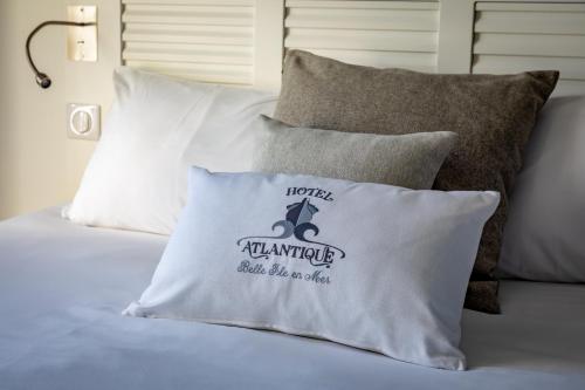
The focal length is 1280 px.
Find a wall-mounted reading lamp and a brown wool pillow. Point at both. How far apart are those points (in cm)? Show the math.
Wall-mounted reading lamp: pixel (73, 38), depth ≈ 316.3 cm
Brown wool pillow: pixel (429, 109), depth ≈ 250.4 cm
Offset across the image ≈ 83.7 cm
Depth offset = 316.3 − 250.4 = 65.9 cm
Straight-line distance = √(offset across the image² + depth offset²) = √(83.7² + 65.9²) = 106.5 cm
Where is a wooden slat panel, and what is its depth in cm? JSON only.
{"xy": [363, 19], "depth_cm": 289.9}
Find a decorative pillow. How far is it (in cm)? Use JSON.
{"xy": [325, 262], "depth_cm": 213.9}
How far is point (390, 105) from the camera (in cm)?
252.1
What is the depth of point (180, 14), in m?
3.05
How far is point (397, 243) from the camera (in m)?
2.13
